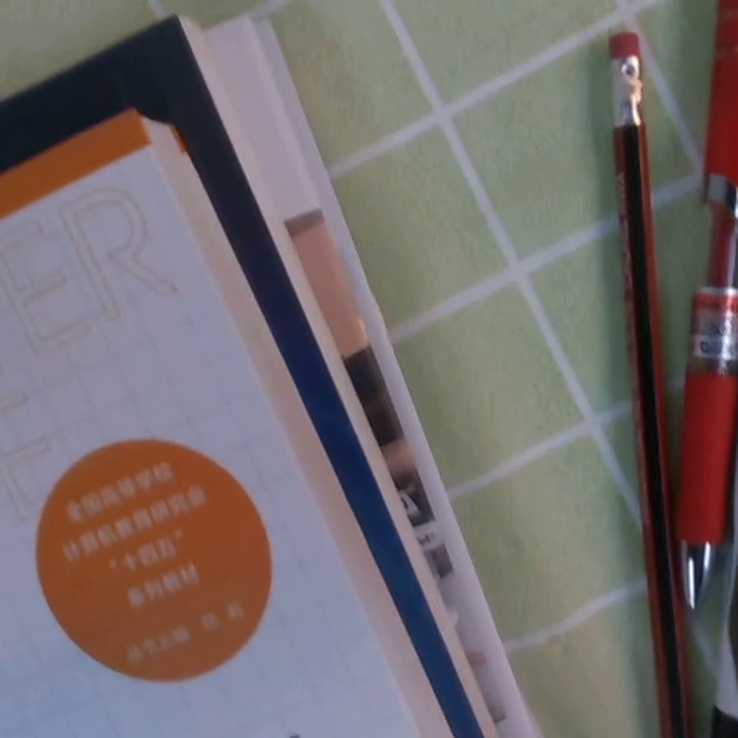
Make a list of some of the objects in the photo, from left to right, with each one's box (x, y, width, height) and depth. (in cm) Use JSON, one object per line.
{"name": "white book", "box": [0, 112, 450, 626], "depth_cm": 19.6}
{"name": "dark blue book", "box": [0, 18, 489, 720], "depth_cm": 20.5}
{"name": "white book", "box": [178, 18, 320, 718], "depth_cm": 20.9}
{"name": "white book", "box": [208, 17, 332, 721], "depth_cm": 21.9}
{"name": "black and red pencil", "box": [609, 32, 81, 706], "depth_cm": 21.9}

